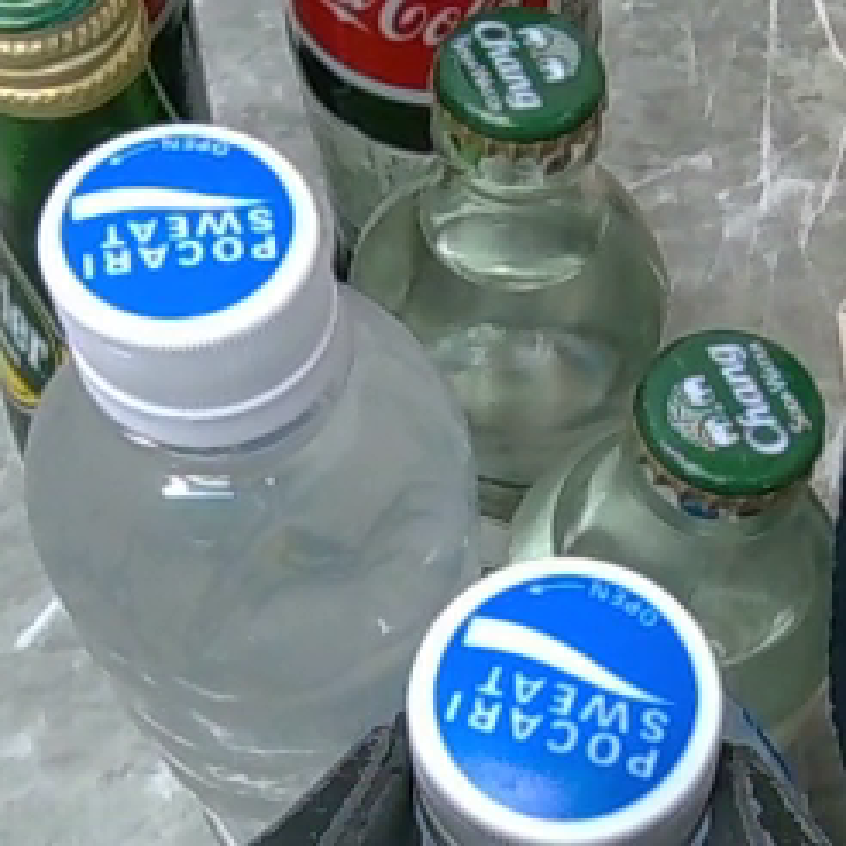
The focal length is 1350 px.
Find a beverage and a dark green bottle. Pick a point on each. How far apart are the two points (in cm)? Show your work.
Beverage: at (256, 527), depth ≈ 17.0 cm
Dark green bottle: at (32, 5), depth ≈ 18.0 cm
Gap across the image ≈ 7.9 cm
Depth gap = 18.0 − 17.0 = 1.0 cm
Distance = √(gap across the image² + depth gap²) = √(7.9² + 1.0²) = 8.0 cm
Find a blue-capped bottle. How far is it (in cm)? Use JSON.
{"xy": [569, 717], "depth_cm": 12.3}
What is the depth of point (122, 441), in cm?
16.1
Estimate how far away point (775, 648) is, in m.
0.22
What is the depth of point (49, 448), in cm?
17.5
